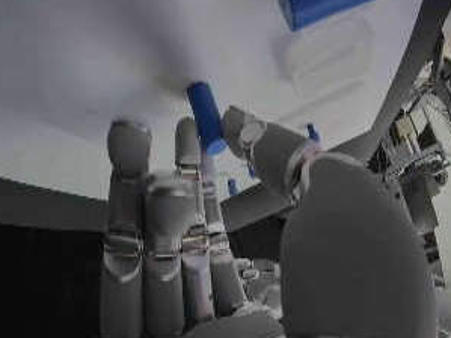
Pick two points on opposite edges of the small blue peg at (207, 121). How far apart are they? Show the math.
Actual size ≈ 4.6 cm
Edge pixels: (197, 82), (217, 154)
Size in pixels = √((217 − 197)² + (154 − 82)²) = 75 px
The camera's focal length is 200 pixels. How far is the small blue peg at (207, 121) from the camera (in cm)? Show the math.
Depth = focal length × actual size ÷ size in pixels = 200 × 4.6 ÷ 75 = 12.3 cm
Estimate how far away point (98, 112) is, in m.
0.12
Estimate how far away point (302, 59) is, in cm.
14.9
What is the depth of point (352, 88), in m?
0.20
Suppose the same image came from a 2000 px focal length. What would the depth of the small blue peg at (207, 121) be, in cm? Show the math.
Depth = focal length × actual size ÷ size in pixels = 2000 × 4.6 ÷ 75 = 122.7 cm
